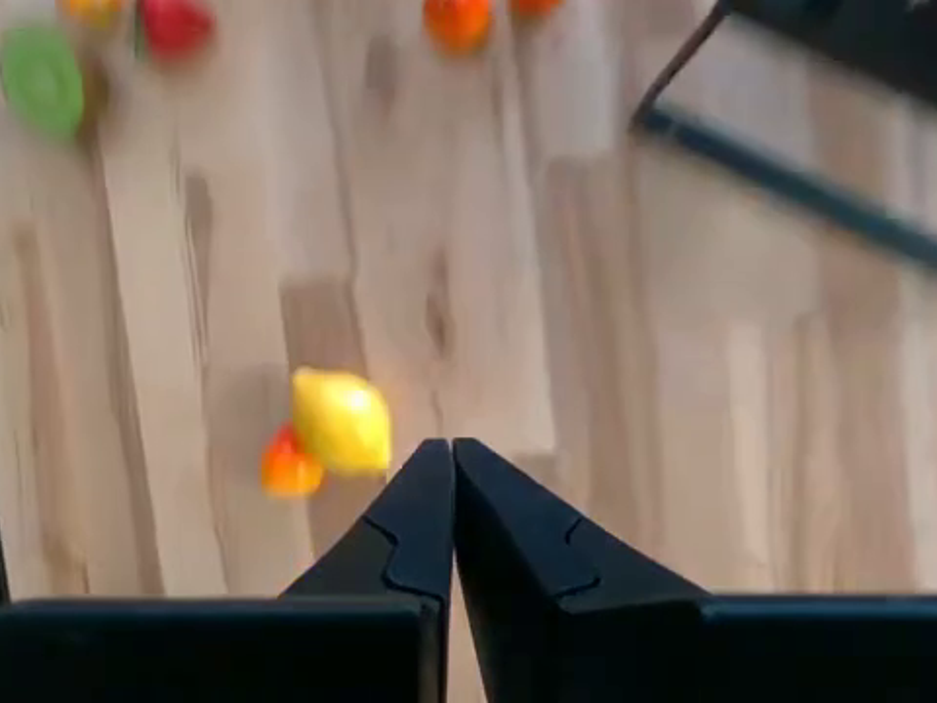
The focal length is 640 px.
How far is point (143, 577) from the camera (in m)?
0.353
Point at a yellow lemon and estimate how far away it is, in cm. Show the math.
Position in the image: (340, 416)
Edges: (342, 373), (342, 473)
Apparent span = 473 - 373 = 100 px
Real span: about 4.7 cm
Depth = focal length * real span / apparent span = 640 * 4.7 / 100 = 30.1 cm
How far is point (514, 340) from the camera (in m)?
0.318
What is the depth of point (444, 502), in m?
0.079
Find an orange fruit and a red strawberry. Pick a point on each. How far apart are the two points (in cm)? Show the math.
Orange fruit: pixel (293, 471), depth: about 30.4 cm
Red strawberry: pixel (188, 30), depth: about 31.5 cm
Offset across the image: about 22.5 cm
Depth offset = 31.5 - 30.4 = 1.1 cm
Straight-line distance = sqrt(offset across the image^2 + depth offset^2) = sqrt(22.5^2 + 1.1^2) = 22.5 cm
